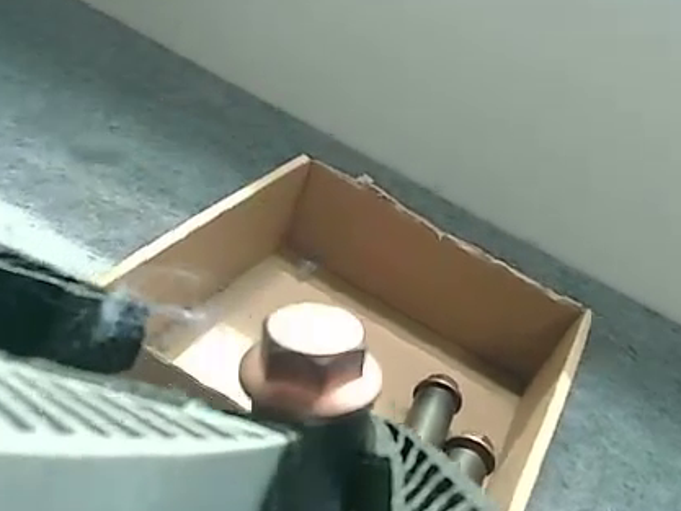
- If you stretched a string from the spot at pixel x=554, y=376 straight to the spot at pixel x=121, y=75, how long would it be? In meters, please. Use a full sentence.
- The direct distance between the spot at pixel x=554, y=376 and the spot at pixel x=121, y=75 works out to 0.334 m.
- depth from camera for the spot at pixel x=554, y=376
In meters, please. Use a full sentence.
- The camera is separated from the spot at pixel x=554, y=376 by 0.288 m.
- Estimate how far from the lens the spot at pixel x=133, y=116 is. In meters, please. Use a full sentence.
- The z-distance from the camera to the spot at pixel x=133, y=116 is 0.440 m.
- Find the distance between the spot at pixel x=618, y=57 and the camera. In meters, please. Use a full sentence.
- Relative to the camera, the spot at pixel x=618, y=57 sits at a depth of 0.403 m.
